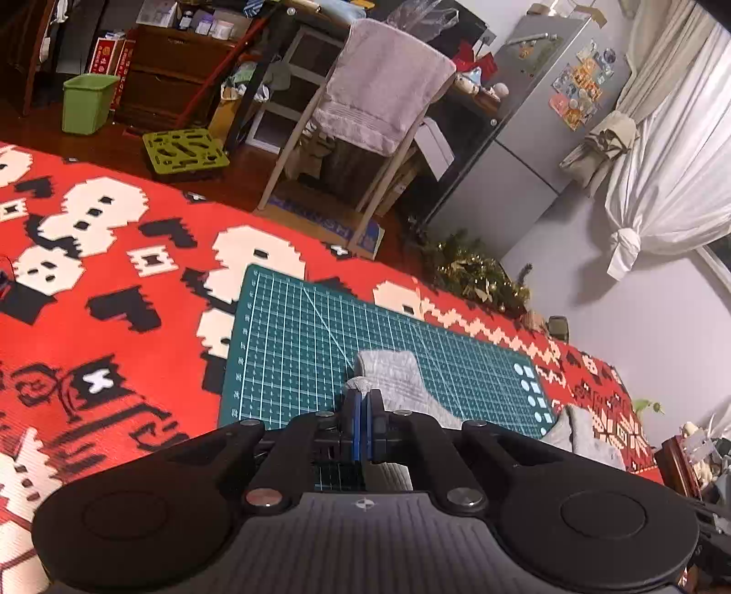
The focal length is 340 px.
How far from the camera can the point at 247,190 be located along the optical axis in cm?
119.8

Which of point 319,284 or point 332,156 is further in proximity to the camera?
point 332,156

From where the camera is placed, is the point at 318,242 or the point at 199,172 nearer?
the point at 318,242

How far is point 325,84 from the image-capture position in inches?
32.39

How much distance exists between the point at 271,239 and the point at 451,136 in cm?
141.6

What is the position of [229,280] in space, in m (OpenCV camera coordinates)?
(-0.087, -0.025, 0.206)

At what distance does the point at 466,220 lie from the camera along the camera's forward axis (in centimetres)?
154.5

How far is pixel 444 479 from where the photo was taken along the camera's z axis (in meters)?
0.067

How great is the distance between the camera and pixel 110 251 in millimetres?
165

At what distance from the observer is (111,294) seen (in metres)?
0.150

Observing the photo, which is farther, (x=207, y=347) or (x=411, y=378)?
(x=411, y=378)

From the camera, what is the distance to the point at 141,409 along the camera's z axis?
0.125m

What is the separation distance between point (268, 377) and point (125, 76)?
1675mm

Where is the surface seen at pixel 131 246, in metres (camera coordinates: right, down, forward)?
(-0.149, -0.047, 0.177)

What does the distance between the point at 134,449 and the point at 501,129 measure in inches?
60.68

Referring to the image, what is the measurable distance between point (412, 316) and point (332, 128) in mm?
814

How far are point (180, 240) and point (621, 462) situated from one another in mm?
497

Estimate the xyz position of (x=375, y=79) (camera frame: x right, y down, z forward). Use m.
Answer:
(0.028, -0.662, 0.776)

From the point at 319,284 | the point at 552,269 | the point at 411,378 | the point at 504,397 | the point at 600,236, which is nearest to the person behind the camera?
the point at 411,378

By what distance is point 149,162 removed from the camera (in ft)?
3.304

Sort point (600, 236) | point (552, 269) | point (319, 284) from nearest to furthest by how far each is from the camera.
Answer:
point (319, 284)
point (600, 236)
point (552, 269)

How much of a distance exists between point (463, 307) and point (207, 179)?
116.6 cm

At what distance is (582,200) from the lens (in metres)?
1.389
